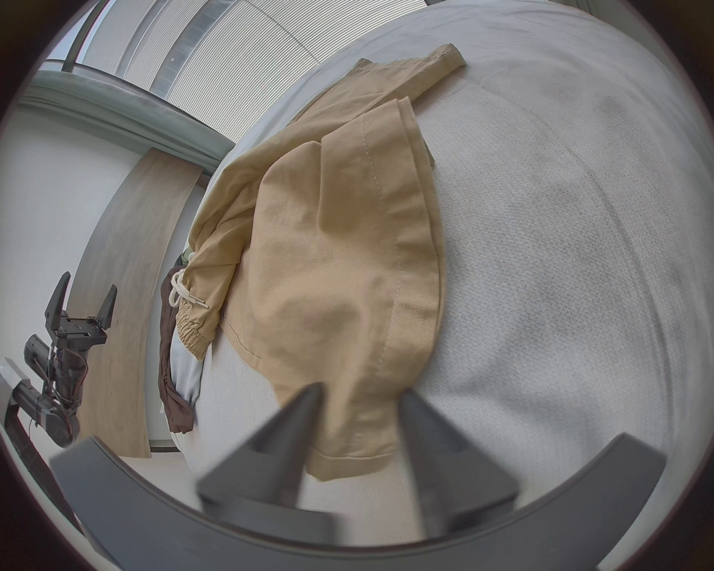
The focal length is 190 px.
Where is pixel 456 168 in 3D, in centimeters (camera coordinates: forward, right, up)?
(9.8, 6.1, 7.2)

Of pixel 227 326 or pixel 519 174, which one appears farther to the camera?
pixel 227 326

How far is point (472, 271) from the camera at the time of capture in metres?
0.08

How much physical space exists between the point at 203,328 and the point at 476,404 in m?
0.30

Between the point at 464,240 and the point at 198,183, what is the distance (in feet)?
4.64

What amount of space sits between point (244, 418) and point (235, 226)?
8.47 inches

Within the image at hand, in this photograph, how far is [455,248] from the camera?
91 millimetres

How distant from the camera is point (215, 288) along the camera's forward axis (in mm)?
220

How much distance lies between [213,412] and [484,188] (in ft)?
1.28

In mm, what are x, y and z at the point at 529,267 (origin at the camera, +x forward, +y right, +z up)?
(67, 77, 8)

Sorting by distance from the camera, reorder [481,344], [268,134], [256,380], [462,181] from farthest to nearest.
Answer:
[268,134] → [256,380] → [462,181] → [481,344]

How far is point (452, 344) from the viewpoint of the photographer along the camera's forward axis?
0.08 metres

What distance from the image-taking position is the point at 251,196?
0.601 ft

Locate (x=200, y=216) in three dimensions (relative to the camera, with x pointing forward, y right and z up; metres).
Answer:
(0.192, -0.195, 0.087)

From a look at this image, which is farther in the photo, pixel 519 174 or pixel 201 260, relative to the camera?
pixel 201 260

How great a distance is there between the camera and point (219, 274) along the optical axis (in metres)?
0.22

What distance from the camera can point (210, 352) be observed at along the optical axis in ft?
0.84

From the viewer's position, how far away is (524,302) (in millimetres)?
66

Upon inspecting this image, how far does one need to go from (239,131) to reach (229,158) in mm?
327

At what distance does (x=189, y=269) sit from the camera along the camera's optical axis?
0.696 ft

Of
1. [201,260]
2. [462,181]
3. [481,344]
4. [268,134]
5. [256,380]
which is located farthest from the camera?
[268,134]

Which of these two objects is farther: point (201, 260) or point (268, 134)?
point (268, 134)
